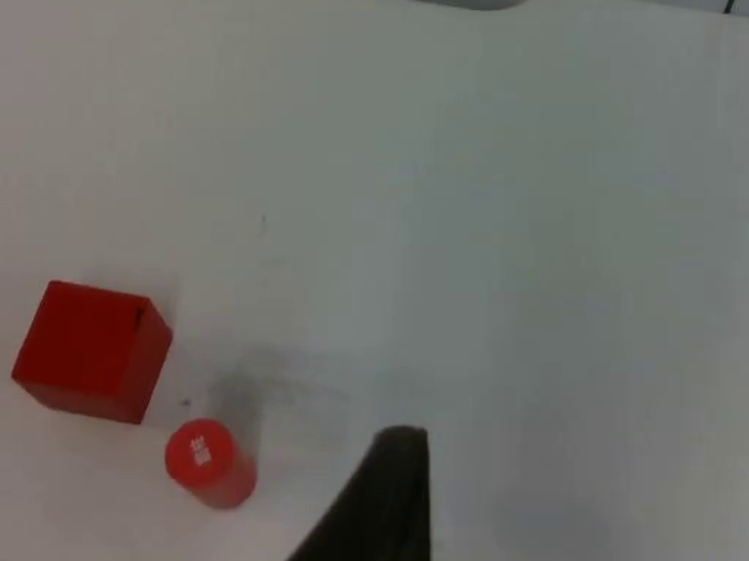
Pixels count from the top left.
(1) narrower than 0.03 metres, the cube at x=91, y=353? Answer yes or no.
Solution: no
